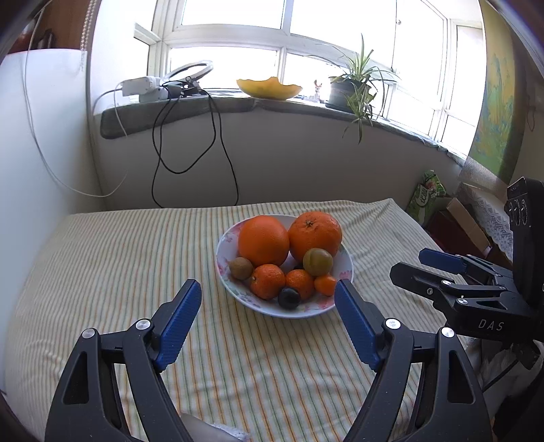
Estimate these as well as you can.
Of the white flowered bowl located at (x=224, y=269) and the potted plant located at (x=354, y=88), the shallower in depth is the white flowered bowl.
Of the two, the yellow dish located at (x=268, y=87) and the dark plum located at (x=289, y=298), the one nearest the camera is the dark plum.
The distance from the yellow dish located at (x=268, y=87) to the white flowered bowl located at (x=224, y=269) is 44 centimeters.
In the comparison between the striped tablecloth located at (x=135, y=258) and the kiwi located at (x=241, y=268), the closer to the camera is the kiwi.
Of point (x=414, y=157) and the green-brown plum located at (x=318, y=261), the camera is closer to the green-brown plum located at (x=318, y=261).
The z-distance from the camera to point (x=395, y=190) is 72 centimeters.
